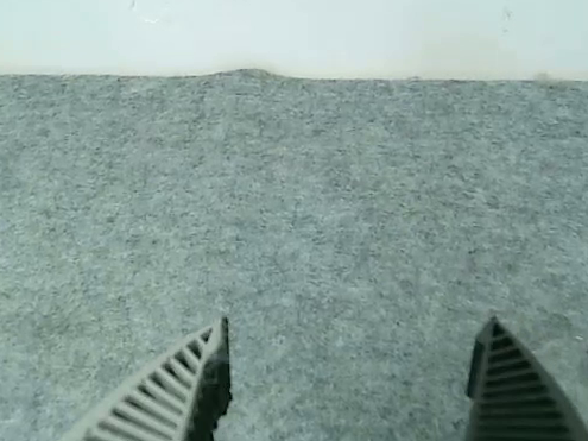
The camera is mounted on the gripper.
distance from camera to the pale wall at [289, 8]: 33 cm
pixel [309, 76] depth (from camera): 35 cm
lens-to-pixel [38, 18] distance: 34 cm
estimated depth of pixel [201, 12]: 33 cm
